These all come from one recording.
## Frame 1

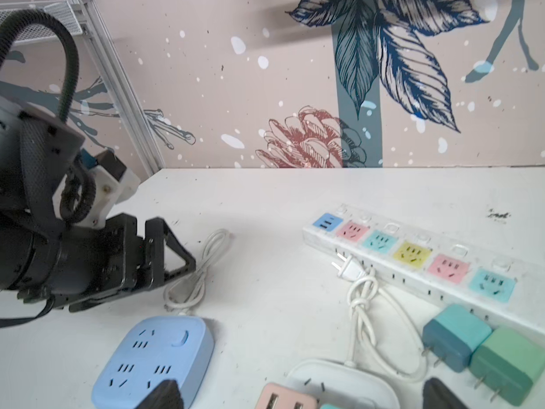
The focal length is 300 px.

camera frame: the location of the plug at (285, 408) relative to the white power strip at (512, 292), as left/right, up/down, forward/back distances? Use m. 0.213 left, 0.051 down, 0.091 back
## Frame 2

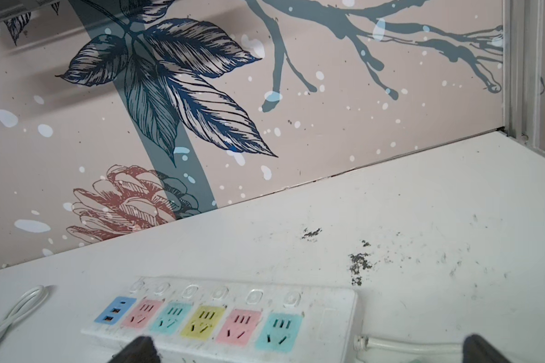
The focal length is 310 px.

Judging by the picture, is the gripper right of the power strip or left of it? right
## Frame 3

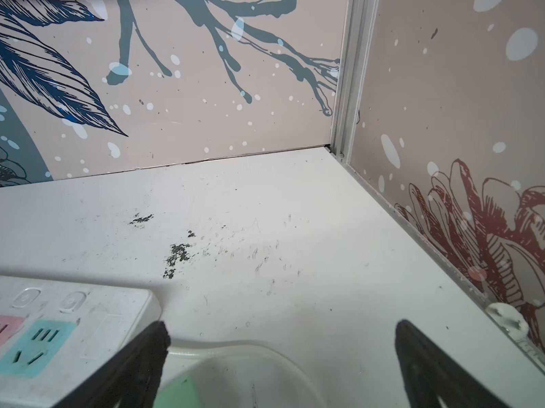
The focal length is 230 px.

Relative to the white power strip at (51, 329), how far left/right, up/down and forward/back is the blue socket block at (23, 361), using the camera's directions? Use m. 0.002 left, 0.012 down, 0.016 back
